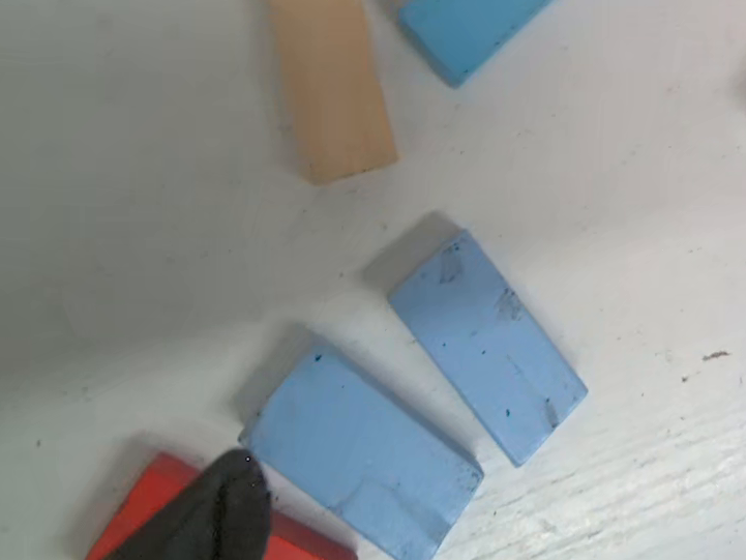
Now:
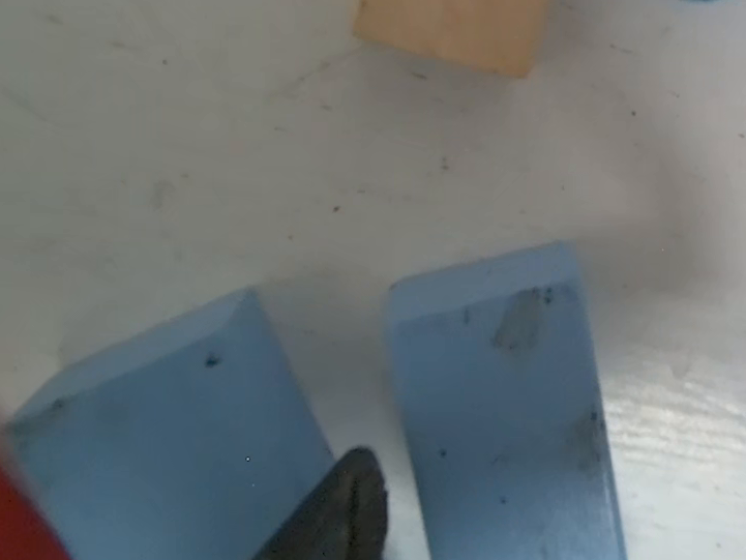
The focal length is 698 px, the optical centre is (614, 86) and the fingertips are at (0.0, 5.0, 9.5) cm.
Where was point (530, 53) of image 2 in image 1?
[396, 148]
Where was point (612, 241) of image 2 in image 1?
[481, 219]
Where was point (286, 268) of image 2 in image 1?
[331, 316]
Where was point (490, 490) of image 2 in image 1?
[475, 350]
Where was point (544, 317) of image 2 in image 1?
[460, 257]
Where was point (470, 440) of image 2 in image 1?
[454, 332]
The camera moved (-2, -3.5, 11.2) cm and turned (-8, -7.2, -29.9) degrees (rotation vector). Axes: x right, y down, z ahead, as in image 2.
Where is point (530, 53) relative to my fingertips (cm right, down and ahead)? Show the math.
Same point in image 1: (396, 148)
Lens distortion: small, but non-square pixels can throw off triangulation
Depth by eye ≈ 9.7 cm
Right of the camera = (x − centre x) × depth / focal length = (530 − 614) × 9.7 / 698 = -1.2 cm
Down from the camera = (y − centre y) × depth / focal length = (53 − 86) × 9.7 / 698 = -0.5 cm
From the fingertips = (right, down, depth) − fingertips = (-1.2, -0.5, 9.7) − (0.0, 5.0, 9.5) = (-1.2, -5.5, 0.2) cm
Would the fingertips close on that exact spot? no
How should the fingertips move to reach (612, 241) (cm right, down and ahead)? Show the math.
Same point in image 1: (481, 219)
Lens distortion: small
Corrected for the turn = (481, 219) rotated by (8, 7.2, 29.9) degrees = (545, 63)
Parallax in y = 63 − 241 = -178 px
Pixels from centre = 63 − 86 = -23 px
Depth = (focal length × move down − pixels from centre × move ahead) / parallax = (698 × (-3.5) − (-23) × 11.2) / (-178) = (-2443 − (-257.6)) / (-178) = -2185.4 / (-178) = 12.3 cm
Right of the camera ≈ 0.0 cm
Down from the camera ≈ 2.5 cm
From the fingertips = (right, down, depth) − fingertips = (0.0, 2.5, 12.3) − (0.0, 5.0, 9.5) = (0.0, -2.5, 2.8) cm
Would the fingertips close on that exact spot? no
